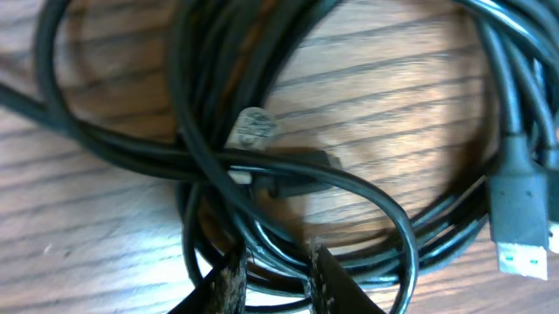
my fingertips and the plug at pixel <517, 181>, less than 4.5 centimeters apart? no
